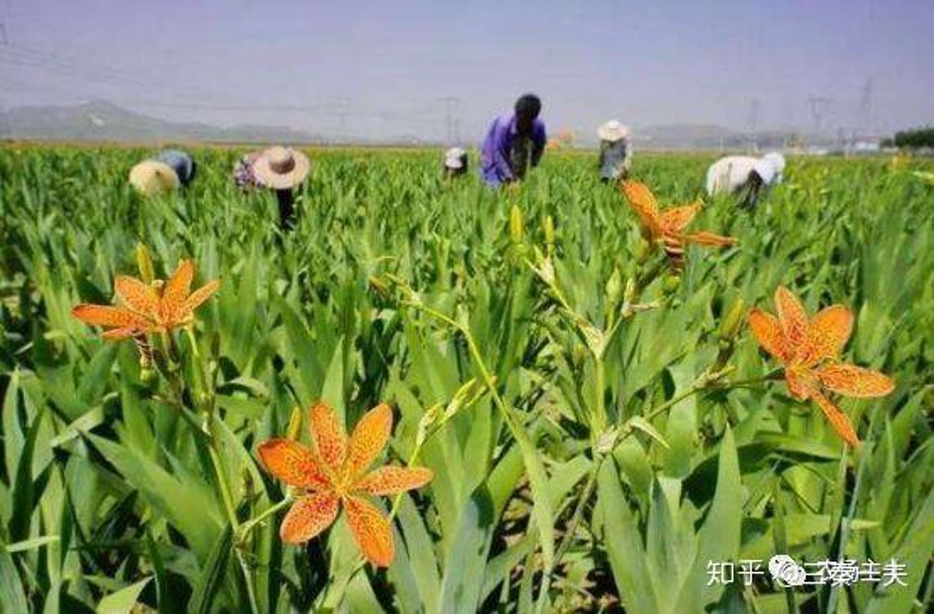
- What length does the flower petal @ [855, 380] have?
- 2.5cm.
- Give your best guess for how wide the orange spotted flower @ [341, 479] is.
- 4.8cm.
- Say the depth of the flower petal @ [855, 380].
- 32.5cm.
